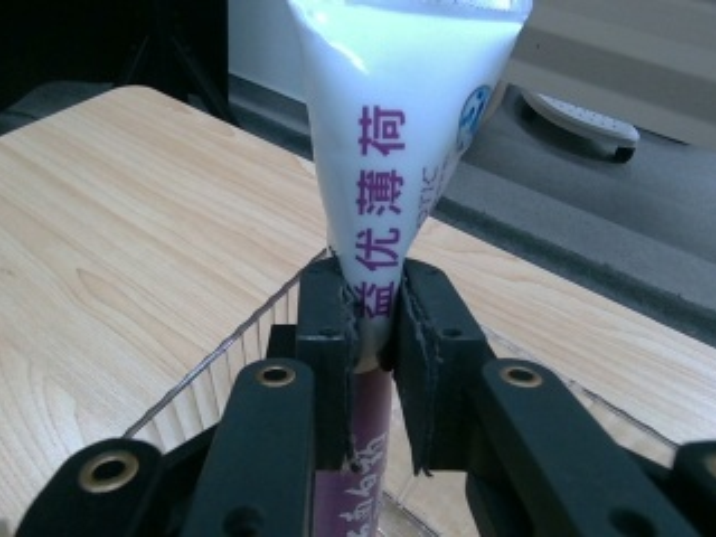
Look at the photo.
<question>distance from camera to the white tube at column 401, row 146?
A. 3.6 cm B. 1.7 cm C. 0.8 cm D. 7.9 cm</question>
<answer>D</answer>
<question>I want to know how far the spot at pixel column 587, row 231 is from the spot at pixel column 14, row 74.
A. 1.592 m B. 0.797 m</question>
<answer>A</answer>
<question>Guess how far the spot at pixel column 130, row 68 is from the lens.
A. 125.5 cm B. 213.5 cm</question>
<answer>A</answer>
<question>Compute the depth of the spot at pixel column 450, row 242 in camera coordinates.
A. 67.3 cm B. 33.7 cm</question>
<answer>B</answer>
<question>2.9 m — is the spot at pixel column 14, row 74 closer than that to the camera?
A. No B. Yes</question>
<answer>B</answer>
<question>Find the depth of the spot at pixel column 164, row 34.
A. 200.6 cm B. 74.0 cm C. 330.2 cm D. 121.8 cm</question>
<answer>D</answer>
